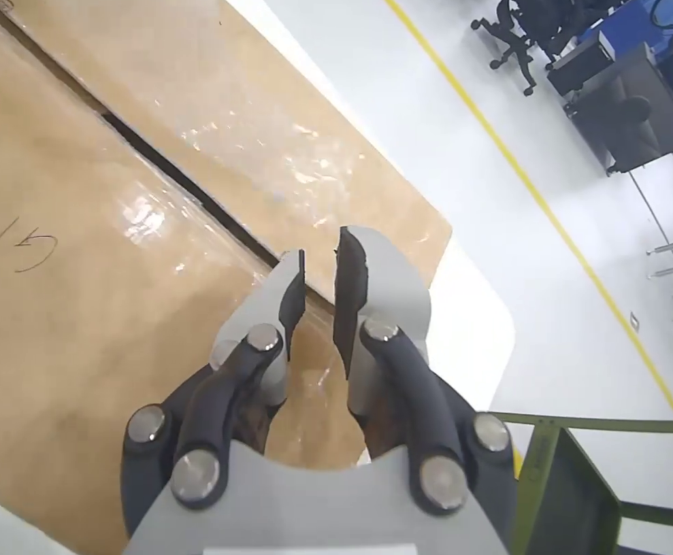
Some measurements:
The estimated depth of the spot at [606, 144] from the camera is 9.1 ft.
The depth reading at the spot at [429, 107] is 5.5 ft.
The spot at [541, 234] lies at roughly 6.3 ft from the camera.
